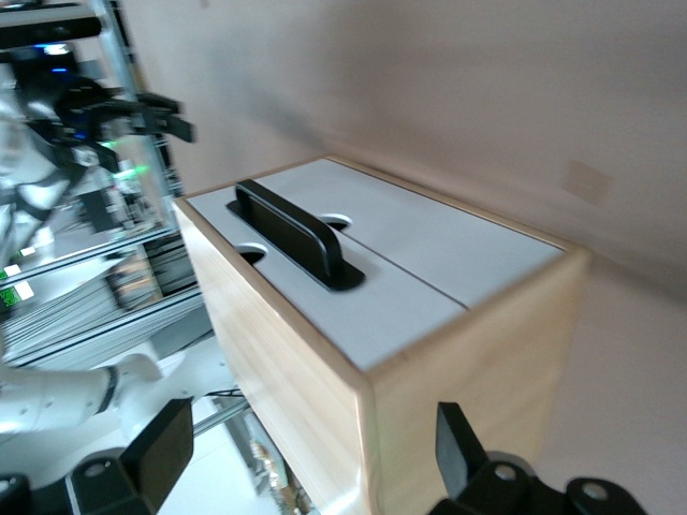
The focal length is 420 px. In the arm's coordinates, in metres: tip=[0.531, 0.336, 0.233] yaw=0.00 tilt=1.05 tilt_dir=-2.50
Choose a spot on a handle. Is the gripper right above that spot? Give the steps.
Handle: pixel (302, 236)
Where the gripper would land: (611, 221)
Error right in the picture ≈ -0.146 m
Error up in the picture ≈ -0.031 m
Picture right, in the arm's axes = (cos(yaw), sin(yaw)) = (cos(0.00), sin(0.00)) = (1.000, 0.000)
Picture up, in the arm's axes = (-sin(yaw), cos(yaw)) = (0.000, 1.000)
Move = error right × picture right + error up × picture up = -0.146 × (1.000, 0.000) + (-0.031) × (0.000, 1.000) = (-0.146, -0.031) m
Target = tip + move = (0.531, 0.336) + (-0.146, -0.031) = (0.385, 0.305) m
Distance to move = √((-0.146)² + (-0.031)²) = 0.149 m
Lined up (within 0.02 m)? 0.149 ≥ 0.02, so no
